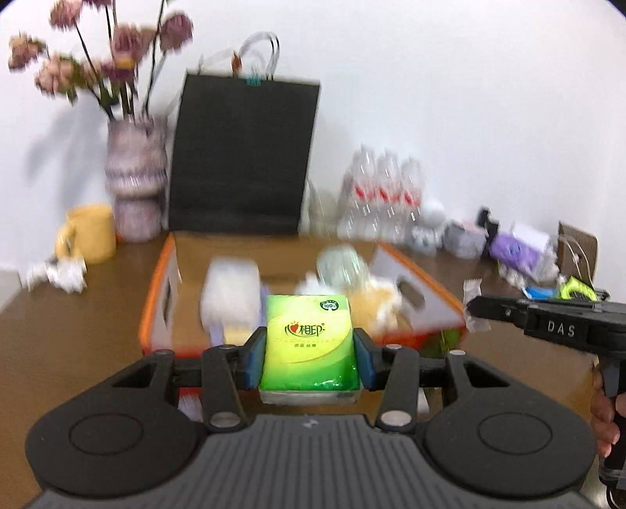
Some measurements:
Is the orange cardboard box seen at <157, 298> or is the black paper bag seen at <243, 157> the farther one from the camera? The black paper bag.
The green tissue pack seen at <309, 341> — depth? 14.3 cm.
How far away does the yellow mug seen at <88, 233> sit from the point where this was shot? 37.8 cm.
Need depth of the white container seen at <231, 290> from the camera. 31.5 cm.
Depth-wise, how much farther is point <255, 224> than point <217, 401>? 47.3 cm.
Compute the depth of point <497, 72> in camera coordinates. 58.9 cm.
